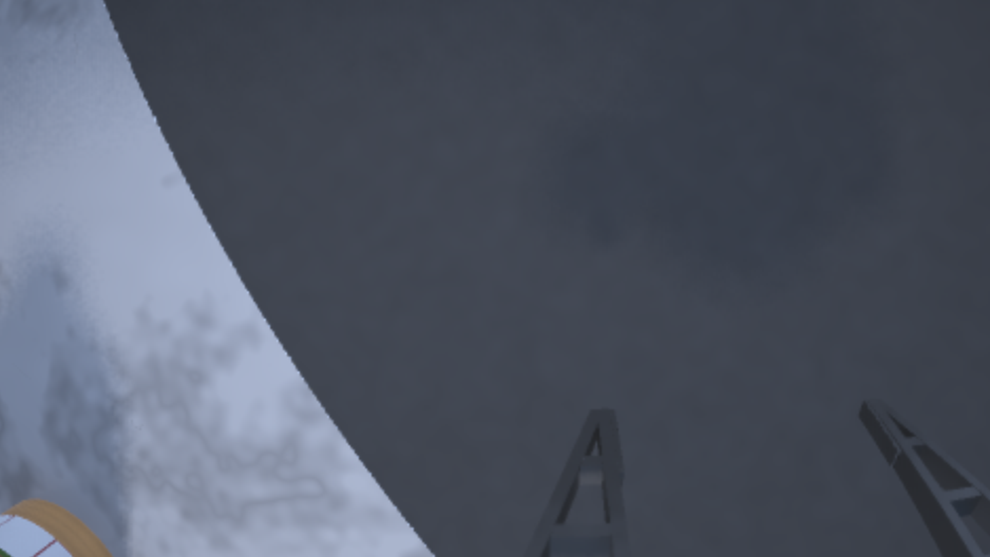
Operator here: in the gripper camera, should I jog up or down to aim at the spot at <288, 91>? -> up
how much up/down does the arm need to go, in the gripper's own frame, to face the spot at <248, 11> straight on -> up by 7.8 cm
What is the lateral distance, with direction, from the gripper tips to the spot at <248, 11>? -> left by 12.0 cm
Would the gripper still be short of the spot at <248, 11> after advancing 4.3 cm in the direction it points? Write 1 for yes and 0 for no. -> 1
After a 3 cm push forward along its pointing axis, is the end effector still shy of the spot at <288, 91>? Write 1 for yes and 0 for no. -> 1
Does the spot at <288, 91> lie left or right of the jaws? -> left
